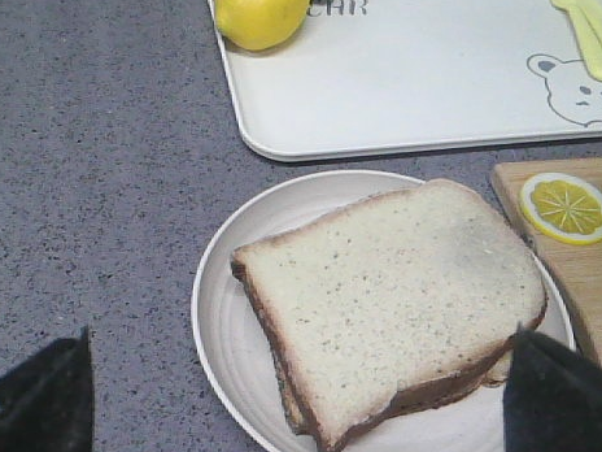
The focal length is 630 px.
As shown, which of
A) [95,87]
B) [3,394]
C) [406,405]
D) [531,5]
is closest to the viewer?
[3,394]

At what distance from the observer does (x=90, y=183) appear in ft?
1.31

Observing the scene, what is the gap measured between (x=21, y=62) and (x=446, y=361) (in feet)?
1.23

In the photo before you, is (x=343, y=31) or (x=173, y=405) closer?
(x=173, y=405)

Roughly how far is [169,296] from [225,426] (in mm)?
81

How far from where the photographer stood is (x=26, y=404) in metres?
0.08

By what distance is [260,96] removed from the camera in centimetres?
47.2

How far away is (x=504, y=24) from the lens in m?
0.58

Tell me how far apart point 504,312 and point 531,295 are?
0.02 metres

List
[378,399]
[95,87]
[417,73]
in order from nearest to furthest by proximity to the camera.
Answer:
[378,399], [95,87], [417,73]

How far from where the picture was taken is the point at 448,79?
512mm

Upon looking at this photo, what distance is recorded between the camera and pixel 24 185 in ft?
1.29

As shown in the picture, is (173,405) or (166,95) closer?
(173,405)

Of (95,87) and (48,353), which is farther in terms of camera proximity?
(95,87)

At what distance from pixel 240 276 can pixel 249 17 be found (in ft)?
0.76

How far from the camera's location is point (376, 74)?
1.662ft

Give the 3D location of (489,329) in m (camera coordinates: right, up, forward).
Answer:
(0.088, -0.048, 0.300)

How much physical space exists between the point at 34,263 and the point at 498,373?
0.844ft

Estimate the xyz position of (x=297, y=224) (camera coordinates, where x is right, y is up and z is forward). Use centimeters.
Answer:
(-0.2, 0.1, 38.6)

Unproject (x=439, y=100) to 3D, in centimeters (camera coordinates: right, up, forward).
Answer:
(10.6, 9.6, 49.2)

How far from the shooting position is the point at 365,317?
11.84 inches

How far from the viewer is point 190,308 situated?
348 millimetres

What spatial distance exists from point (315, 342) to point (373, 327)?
28 mm
